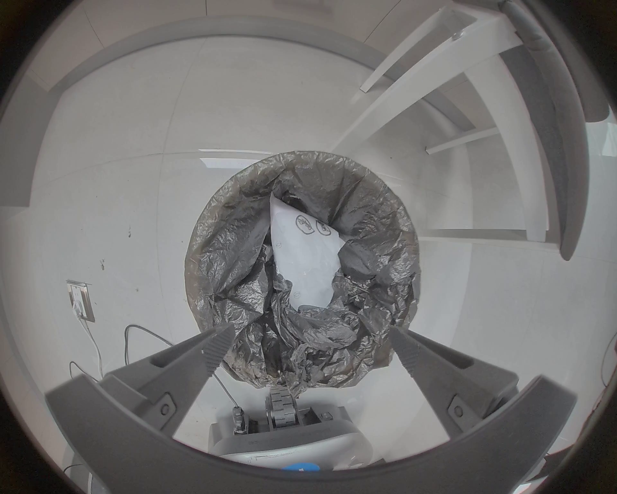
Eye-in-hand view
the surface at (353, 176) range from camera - 0.16 m
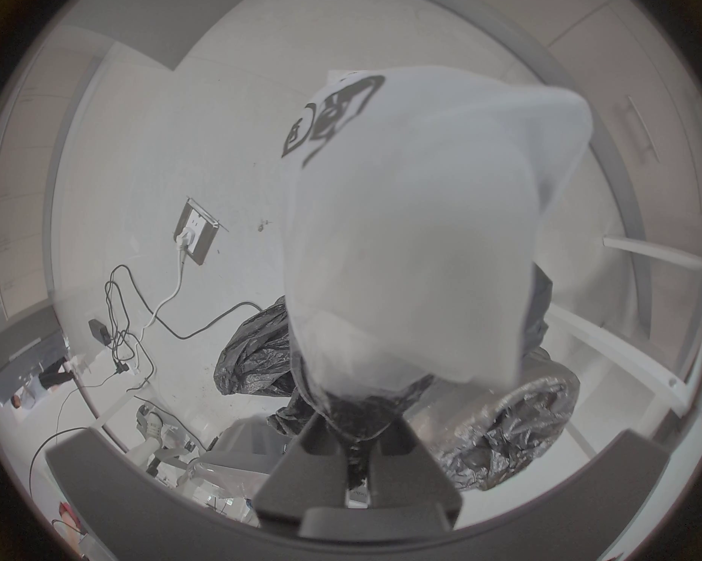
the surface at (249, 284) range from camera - 0.40 m
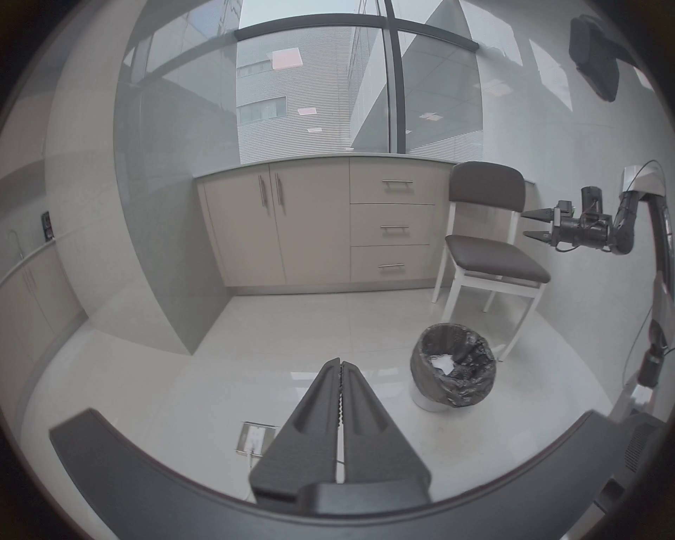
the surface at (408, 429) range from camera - 0.44 m
